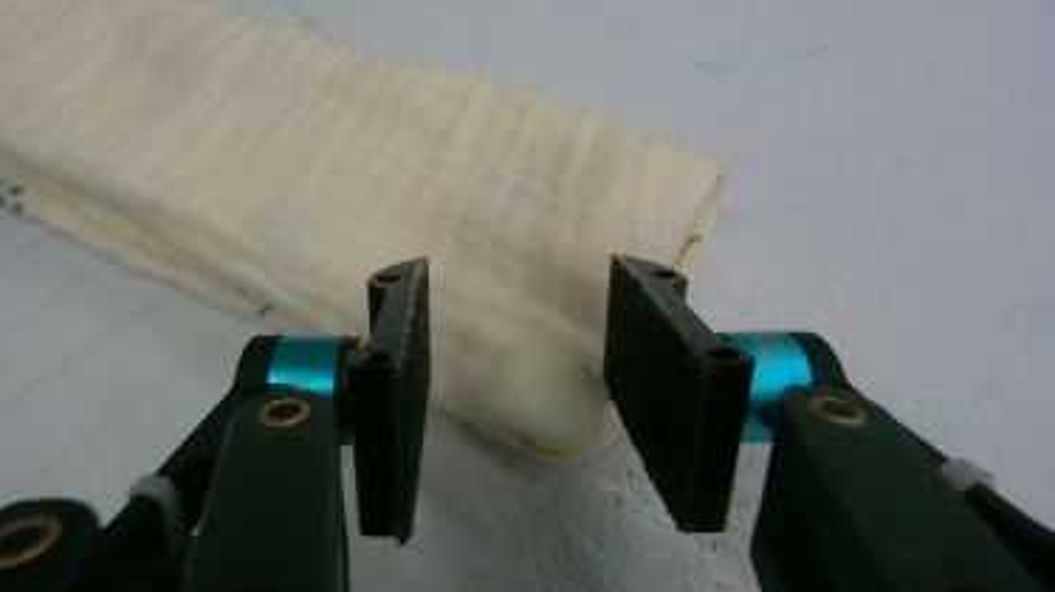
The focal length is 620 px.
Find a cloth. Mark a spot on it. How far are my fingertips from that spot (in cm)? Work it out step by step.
Where the fingertips would meet: pixel (504, 322), depth ≈ 11.2 cm
Cloth: pixel (263, 159), depth ≈ 14.1 cm
Ahead = object depth − fingertip depth = 14.1 − 11.2 = 2.9 cm
Right of the fingertips ≈ -5.3 cm
Down from the fingertips ≈ -3.6 cm
Total distance = √(ahead² + right² + down²) = √(2.9² + (-5.3)² + (-3.6)²) = 7.0 cm
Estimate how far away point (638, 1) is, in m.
0.179
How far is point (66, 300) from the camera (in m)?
0.145
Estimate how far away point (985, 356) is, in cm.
11.6
